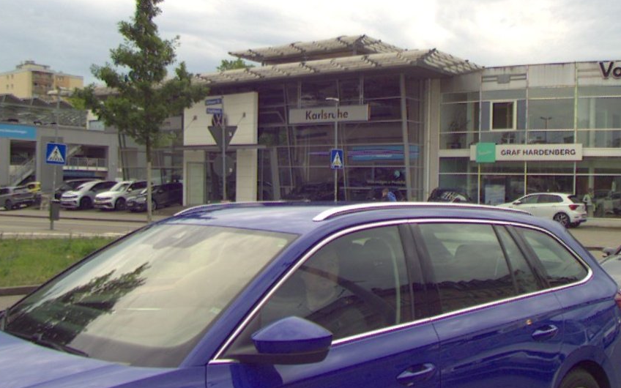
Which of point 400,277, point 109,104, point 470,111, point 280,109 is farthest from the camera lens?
point 280,109

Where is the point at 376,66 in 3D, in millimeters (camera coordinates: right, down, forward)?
(3093, -5829, 34612)

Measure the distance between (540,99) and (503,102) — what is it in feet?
6.15

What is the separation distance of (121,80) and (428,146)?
23.1 meters

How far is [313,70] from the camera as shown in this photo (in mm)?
36302

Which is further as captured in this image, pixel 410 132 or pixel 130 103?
pixel 410 132

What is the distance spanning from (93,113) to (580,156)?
2452cm

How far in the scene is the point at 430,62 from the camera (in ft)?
110

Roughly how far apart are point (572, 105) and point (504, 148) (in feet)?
17.3

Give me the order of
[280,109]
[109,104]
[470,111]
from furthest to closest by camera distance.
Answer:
[280,109], [470,111], [109,104]

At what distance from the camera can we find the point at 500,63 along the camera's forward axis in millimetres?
35381

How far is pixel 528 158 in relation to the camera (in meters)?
34.8

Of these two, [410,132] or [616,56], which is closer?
[616,56]

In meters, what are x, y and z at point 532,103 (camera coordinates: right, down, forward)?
(11.71, -4.58, 39.04)

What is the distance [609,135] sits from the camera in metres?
36.4

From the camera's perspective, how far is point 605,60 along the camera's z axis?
33.5 meters

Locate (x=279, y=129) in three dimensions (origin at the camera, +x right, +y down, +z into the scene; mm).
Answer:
(-1810, -3549, 42103)

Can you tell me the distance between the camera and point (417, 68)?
113ft

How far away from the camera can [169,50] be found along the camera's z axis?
632 inches

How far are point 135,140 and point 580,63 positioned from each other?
79.9 ft

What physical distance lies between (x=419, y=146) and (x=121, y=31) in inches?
915

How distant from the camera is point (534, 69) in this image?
34670 millimetres

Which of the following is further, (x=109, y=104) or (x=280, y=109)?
(x=280, y=109)
